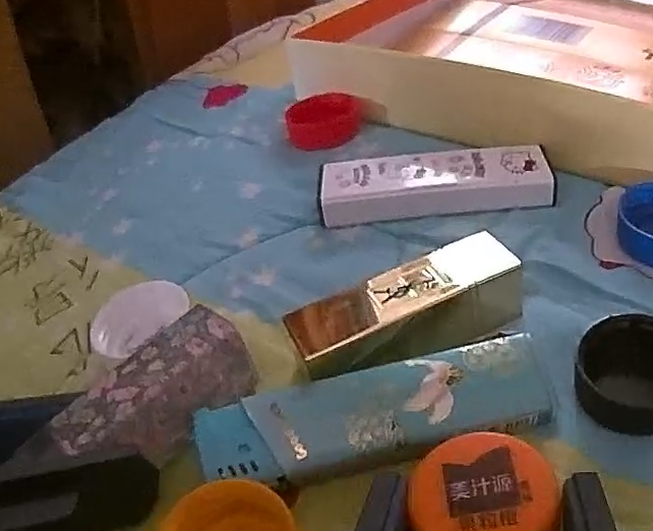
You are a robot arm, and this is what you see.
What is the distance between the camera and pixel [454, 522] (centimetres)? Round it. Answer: 11 cm
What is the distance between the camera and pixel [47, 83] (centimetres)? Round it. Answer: 31 cm
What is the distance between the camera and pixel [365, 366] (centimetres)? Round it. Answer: 15 cm
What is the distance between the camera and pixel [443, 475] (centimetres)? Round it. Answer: 11 cm
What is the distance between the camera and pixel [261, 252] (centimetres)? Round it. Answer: 20 cm
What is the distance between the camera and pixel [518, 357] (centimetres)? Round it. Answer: 14 cm
